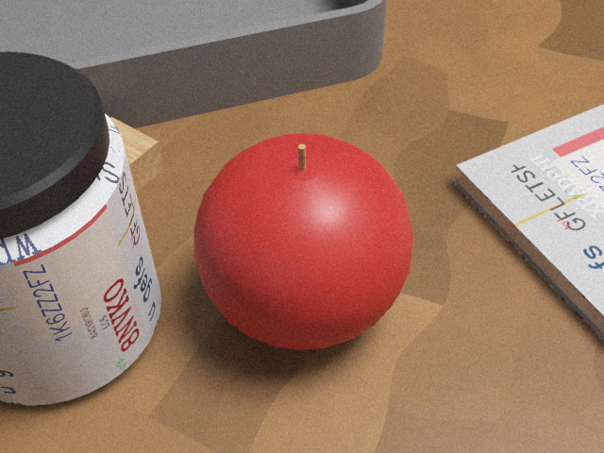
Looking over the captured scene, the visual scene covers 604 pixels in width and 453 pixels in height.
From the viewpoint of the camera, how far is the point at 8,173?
214mm

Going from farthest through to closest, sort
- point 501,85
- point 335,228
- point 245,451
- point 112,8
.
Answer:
point 112,8 → point 501,85 → point 245,451 → point 335,228

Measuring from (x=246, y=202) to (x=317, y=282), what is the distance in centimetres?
3.6

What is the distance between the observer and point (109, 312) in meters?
0.259

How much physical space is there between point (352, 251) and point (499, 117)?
0.581 ft

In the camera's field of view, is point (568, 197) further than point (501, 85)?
No

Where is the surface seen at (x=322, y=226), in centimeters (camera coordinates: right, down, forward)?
(0.7, 0.0, 24.6)

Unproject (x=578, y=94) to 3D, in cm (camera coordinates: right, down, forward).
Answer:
(14.7, -7.0, 40.0)

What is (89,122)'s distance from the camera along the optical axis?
22.8 cm

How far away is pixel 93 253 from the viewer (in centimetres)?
23.7

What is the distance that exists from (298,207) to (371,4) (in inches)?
6.97

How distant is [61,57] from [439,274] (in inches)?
9.73

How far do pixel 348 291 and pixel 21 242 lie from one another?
0.104 metres

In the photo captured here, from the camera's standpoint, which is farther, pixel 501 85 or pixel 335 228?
pixel 501 85

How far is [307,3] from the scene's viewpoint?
0.456 metres

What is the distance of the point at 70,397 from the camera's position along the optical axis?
0.276 meters

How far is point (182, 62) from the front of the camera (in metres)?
0.366

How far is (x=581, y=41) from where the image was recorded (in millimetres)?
432

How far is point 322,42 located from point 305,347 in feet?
0.590

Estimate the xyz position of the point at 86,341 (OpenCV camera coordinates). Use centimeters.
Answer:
(-7.4, 3.9, 25.8)

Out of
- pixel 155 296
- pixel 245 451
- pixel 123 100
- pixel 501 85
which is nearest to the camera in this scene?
pixel 245 451

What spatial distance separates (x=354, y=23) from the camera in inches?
15.06

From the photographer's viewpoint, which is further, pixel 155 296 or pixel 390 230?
pixel 155 296
